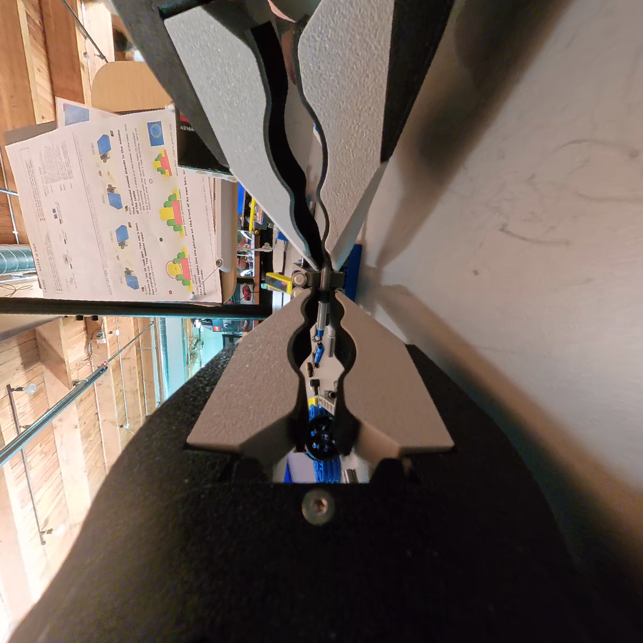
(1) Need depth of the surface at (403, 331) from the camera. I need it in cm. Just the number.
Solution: 12.6
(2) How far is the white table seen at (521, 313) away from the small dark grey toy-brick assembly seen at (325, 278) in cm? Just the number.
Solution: 9.0
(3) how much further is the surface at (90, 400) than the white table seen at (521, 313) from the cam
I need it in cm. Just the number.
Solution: 484.5
